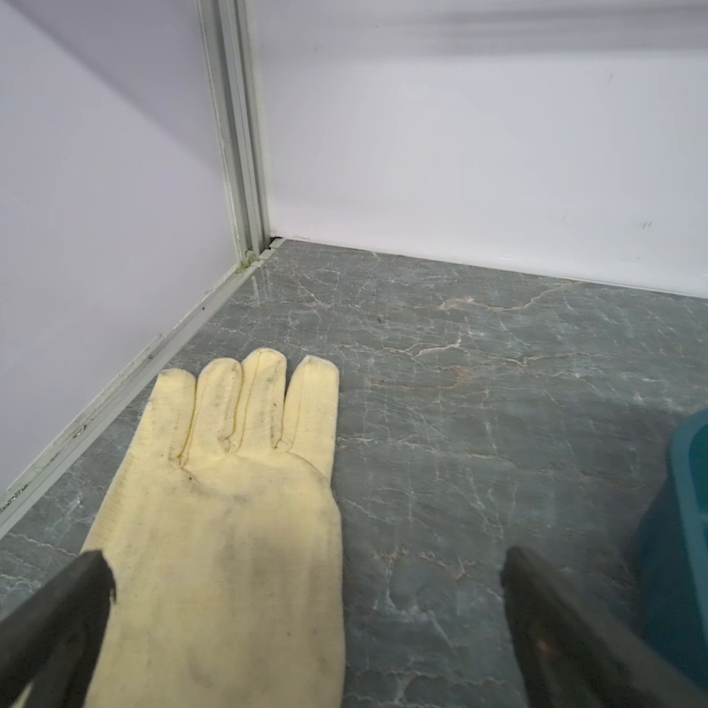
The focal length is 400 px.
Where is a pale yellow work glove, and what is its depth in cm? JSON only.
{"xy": [217, 527], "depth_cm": 21.0}
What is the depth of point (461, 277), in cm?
38.8
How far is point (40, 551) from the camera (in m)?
0.22
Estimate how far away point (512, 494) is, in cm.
21.9
